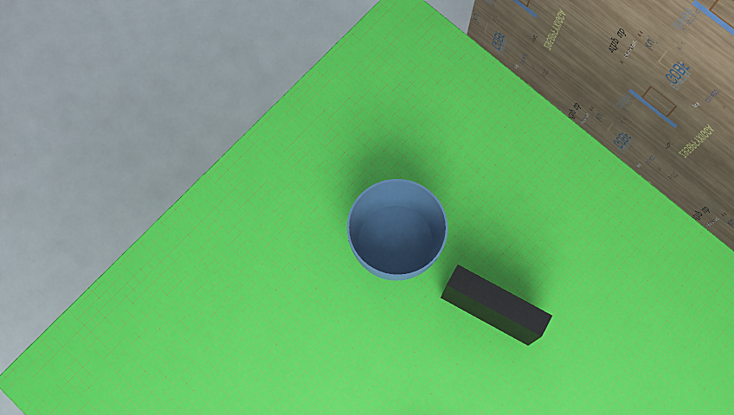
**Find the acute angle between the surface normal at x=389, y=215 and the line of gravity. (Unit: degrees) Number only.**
0

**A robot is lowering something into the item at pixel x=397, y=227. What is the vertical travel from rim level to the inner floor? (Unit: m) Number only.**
0.073

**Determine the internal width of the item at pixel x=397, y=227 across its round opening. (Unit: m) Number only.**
0.115

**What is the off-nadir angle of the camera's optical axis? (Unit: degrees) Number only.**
16

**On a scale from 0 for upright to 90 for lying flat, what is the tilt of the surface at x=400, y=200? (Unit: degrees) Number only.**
13

